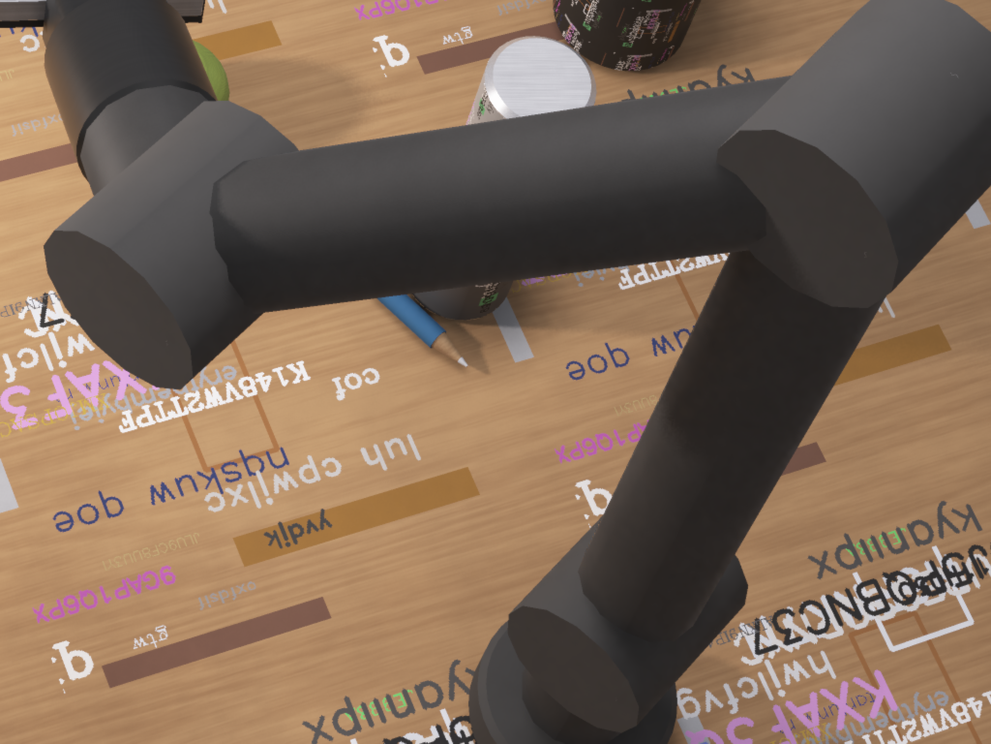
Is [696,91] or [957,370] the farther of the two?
[957,370]

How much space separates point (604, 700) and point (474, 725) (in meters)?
0.147

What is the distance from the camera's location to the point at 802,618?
175.0cm

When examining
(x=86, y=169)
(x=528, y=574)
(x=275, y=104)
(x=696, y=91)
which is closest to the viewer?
(x=696, y=91)

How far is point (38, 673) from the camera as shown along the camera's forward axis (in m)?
1.644

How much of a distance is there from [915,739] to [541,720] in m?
0.234

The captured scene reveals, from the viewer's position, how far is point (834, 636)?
1748 mm

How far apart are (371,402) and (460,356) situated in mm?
60

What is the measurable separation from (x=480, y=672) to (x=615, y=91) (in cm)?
42.2

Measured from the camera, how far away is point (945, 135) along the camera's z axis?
114.0 cm

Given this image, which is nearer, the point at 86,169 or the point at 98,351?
the point at 86,169

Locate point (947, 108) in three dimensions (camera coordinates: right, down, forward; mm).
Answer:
(171, -100, 1142)

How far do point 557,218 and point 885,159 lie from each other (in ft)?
0.467

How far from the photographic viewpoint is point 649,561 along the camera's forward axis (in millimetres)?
1444

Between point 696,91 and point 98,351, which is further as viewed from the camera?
point 98,351

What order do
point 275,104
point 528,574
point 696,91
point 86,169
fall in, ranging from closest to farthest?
point 696,91, point 86,169, point 528,574, point 275,104

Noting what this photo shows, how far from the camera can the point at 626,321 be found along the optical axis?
1818mm

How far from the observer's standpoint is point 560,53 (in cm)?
174.9

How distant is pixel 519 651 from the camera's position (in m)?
1.569

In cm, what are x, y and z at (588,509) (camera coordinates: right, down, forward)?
(5.4, 8.0, 175.5)

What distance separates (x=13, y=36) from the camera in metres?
1.826

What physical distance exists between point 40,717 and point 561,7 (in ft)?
1.854

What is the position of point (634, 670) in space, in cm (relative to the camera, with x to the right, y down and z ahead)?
(6.9, 14.9, 151.0)
